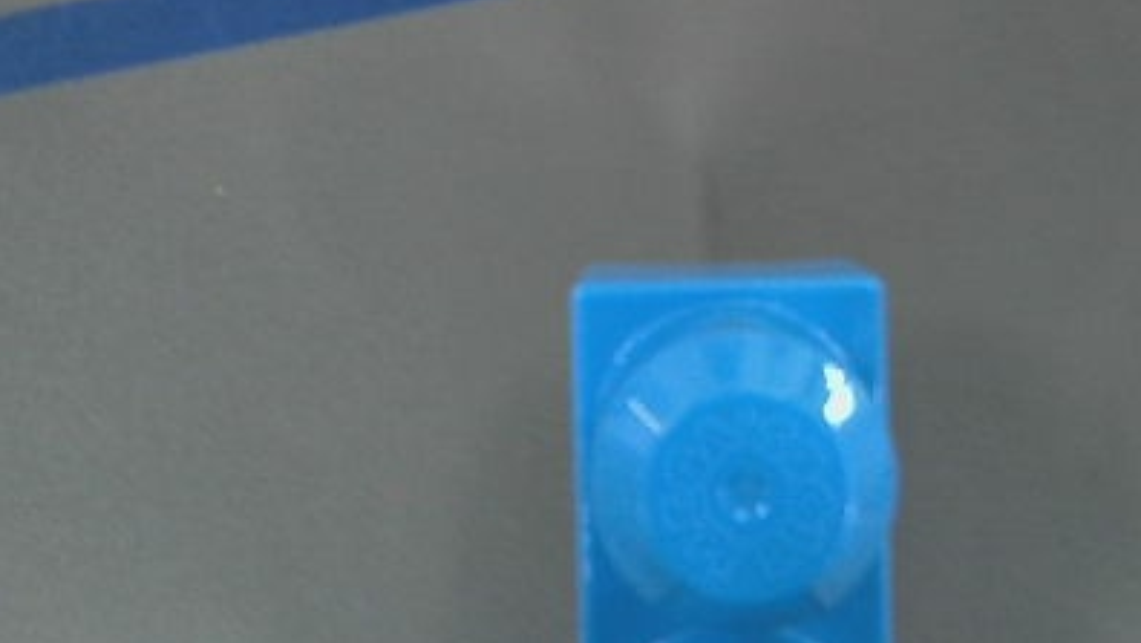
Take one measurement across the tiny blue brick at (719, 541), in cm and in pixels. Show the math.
Real size ≈ 3.3 cm
Edges: (578, 542), (889, 540)
Apparent size = √((889 - 578)² + (542 - 540)²) = 311 px
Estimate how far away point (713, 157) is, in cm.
17.3
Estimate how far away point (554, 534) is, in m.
0.178
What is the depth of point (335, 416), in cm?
17.7
